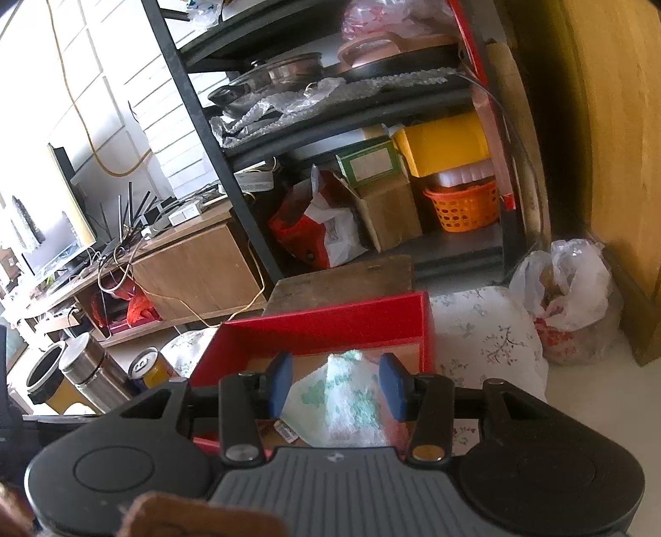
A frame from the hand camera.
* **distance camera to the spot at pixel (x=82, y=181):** 105 centimeters.
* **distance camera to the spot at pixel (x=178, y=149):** 96 centimeters.
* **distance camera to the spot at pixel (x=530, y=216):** 60 centimeters.
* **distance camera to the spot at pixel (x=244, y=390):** 8 centimeters.
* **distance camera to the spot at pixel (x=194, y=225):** 73 centimeters.
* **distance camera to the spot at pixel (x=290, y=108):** 54 centimeters.
